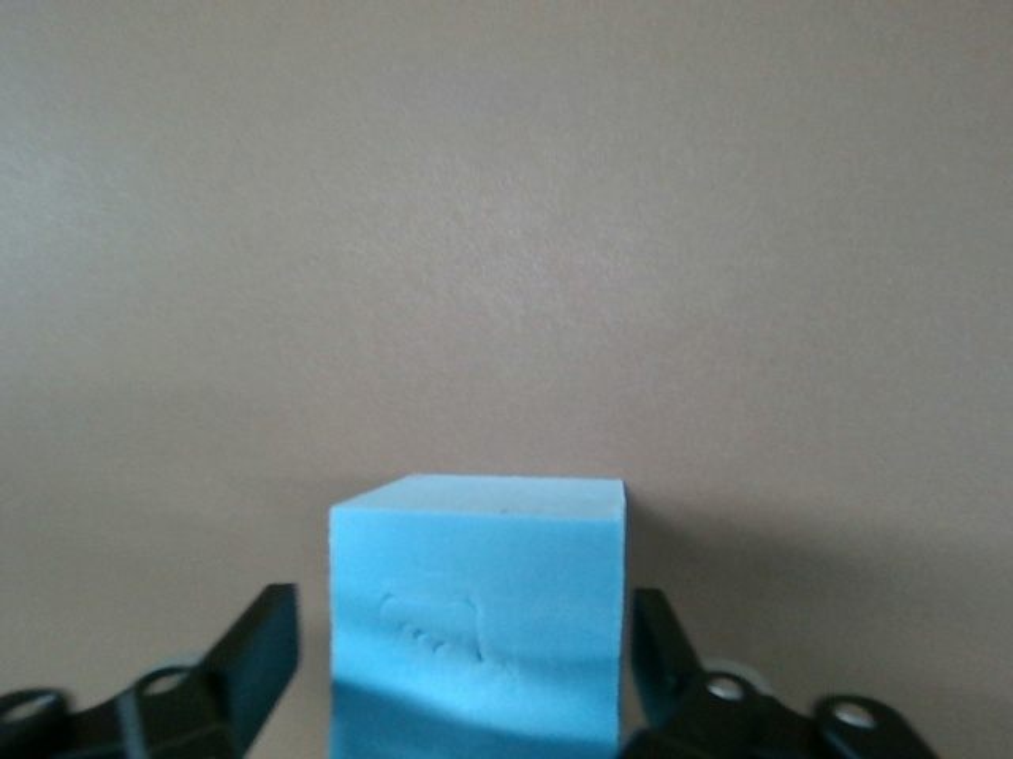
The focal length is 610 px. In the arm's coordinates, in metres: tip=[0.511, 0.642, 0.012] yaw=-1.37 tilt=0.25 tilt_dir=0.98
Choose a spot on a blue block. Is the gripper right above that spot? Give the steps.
Blue block: pixel (475, 607)
Where the gripper would land: (470, 604)
Error right in the image ≈ 0.012 m
Error up in the image ≈ 0.012 m
Image right, in the arm's axes = (cos(yaw), sin(yaw)) = (cos(-1.37), sin(-1.37)) = (0.199, -0.980)
Image up, in the arm's axes = (-sin(yaw), cos(yaw)) = (0.980, 0.199)
Move = error right × image right + error up × image up = 0.012 × (0.199, -0.980) + 0.012 × (0.980, 0.199) = (0.014, -0.009) m
Goal = tip + move = (0.511, 0.642) + (0.014, -0.009) = (0.525, 0.633) m
Length of the move = √(0.014² + (-0.009)²) = 0.017 m
Lined up (within 0.02 m)? 0.017 < 0.02, so yes
